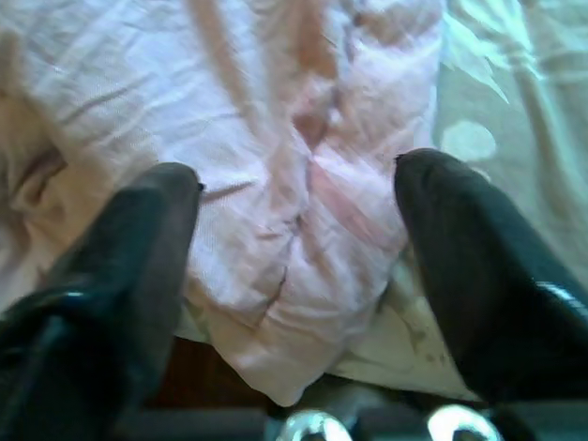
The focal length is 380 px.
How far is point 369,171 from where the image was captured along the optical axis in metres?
0.151

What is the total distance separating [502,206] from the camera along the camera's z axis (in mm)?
65

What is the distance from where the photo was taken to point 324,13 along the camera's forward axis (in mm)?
148

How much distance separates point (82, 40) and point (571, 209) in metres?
0.200

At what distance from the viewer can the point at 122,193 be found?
0.073 meters

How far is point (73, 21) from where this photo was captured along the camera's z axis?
12.7 centimetres

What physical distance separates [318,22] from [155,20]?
0.205 feet

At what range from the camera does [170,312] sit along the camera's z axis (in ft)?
0.243

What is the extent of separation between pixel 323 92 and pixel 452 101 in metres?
0.060

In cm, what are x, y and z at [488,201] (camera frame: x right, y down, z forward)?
(3.4, -0.3, 6.6)

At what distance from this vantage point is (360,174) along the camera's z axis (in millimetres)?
150

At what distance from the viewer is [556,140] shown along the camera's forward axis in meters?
0.161

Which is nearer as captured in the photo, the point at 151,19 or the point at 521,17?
the point at 151,19

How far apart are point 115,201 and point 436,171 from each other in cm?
6.5

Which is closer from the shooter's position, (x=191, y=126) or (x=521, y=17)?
(x=191, y=126)

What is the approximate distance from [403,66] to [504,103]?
0.051m

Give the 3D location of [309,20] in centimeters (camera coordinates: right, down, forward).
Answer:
(0.6, -8.0, 14.8)

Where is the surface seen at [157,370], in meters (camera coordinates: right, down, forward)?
(-0.025, 0.028, 0.069)

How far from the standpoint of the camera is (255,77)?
150mm

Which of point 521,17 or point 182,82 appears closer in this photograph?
point 182,82

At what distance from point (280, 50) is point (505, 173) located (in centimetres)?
10.9
